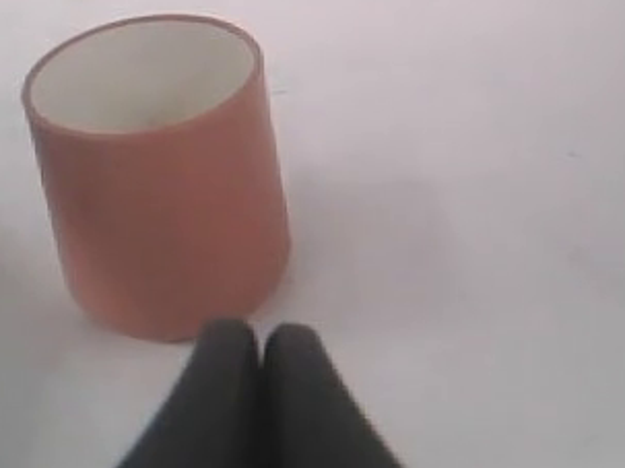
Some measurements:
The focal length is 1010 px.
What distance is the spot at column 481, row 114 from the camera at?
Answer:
45.6 centimetres.
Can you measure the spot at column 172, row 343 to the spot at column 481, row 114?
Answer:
18.0 centimetres.
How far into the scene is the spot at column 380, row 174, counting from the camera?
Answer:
43.1 centimetres.
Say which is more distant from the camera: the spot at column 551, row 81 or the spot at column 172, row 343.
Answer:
The spot at column 551, row 81.
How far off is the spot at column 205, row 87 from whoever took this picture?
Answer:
37.2 centimetres.
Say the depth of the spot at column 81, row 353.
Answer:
36.8 centimetres.
